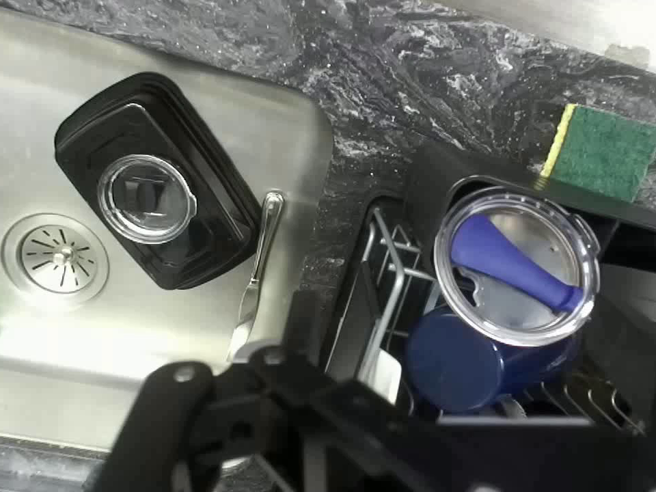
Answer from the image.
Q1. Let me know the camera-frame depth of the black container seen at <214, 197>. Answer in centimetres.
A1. Around 50.2 centimetres.

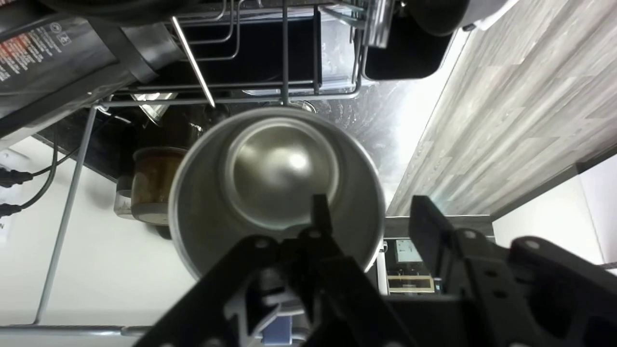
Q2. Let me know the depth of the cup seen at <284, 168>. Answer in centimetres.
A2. Around 20.6 centimetres.

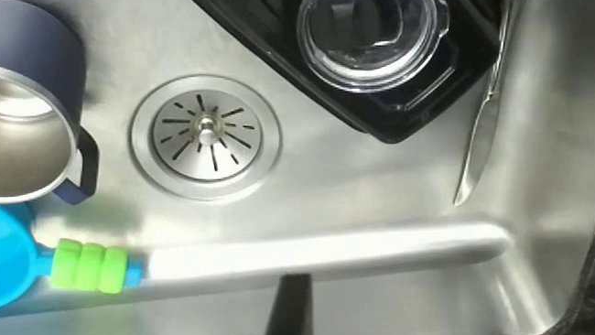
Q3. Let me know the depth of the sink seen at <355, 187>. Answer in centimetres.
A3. Around 57.5 centimetres.

